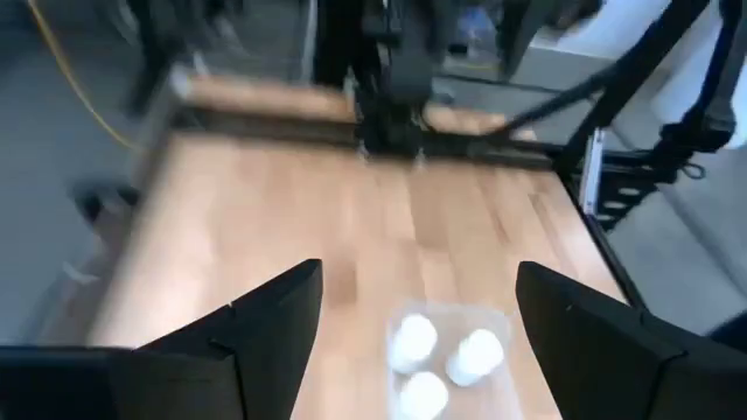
Query: Does the white bottle @ (479, 356) lie closer than 180 mm to the tips of the claw?
A: Yes B: No
Result: B
